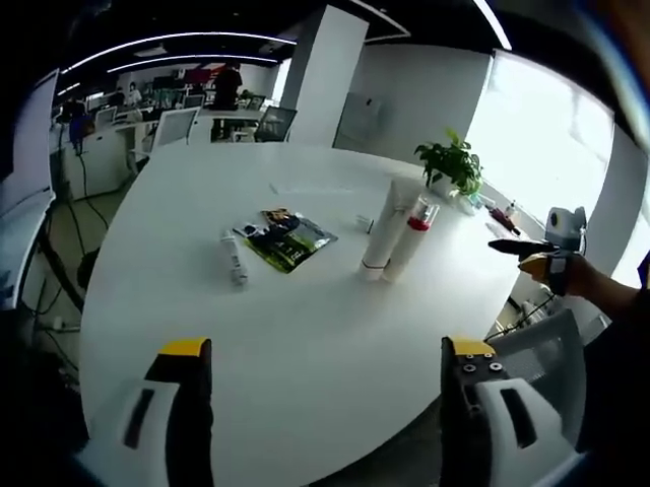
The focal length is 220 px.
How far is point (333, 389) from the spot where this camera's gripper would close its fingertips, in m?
0.149

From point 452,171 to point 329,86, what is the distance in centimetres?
241.7

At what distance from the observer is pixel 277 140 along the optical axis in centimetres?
198.9

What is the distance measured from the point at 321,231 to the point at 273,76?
6.350 metres

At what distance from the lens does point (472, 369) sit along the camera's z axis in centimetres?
6.6

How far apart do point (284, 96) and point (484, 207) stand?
2.926 metres

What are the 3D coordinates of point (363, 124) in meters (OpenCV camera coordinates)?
(0.561, -1.975, 3.128)

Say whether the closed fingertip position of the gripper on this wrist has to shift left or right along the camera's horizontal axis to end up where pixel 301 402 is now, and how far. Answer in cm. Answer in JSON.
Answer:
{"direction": "left", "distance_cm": 2.9}

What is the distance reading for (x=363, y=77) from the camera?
295.1cm

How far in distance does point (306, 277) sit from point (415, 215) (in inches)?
7.97

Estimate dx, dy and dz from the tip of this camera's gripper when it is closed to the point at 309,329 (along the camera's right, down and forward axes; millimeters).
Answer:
(-24, 65, 148)

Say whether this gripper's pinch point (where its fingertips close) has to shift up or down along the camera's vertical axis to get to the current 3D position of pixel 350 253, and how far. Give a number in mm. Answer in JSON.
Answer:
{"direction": "up", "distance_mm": 31}

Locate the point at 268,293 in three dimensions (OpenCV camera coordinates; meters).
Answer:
(-0.089, 0.074, 0.301)

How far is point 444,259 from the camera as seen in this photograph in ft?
1.660

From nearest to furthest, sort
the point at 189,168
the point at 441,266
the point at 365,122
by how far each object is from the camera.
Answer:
the point at 441,266 < the point at 189,168 < the point at 365,122

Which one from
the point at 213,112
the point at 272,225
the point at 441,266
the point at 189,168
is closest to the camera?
the point at 272,225

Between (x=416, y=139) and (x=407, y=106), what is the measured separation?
562mm

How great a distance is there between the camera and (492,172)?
184.0cm

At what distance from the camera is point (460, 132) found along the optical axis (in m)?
1.989

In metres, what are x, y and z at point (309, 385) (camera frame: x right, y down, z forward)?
(-0.023, 0.164, 0.209)

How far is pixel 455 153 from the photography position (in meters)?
0.882

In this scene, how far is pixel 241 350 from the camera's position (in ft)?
0.724

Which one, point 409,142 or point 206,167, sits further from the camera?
point 409,142

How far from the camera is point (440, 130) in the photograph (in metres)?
2.197

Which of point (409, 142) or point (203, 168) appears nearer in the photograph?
point (203, 168)

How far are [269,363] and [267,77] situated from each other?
6.575 m

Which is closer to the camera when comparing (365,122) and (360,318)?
(360,318)
